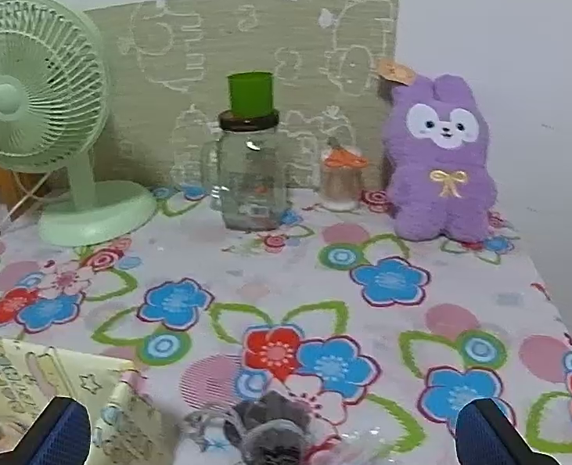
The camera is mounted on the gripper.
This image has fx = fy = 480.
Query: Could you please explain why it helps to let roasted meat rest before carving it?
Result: Resting lets the juices settle back through the meat, so less is lost when you carve it.
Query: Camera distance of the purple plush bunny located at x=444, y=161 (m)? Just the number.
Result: 0.543
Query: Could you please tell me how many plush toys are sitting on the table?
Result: One
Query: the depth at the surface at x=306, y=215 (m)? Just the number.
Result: 0.624
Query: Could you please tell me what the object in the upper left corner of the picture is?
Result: A pale green electric fan
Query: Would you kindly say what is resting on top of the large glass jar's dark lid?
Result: A green cup
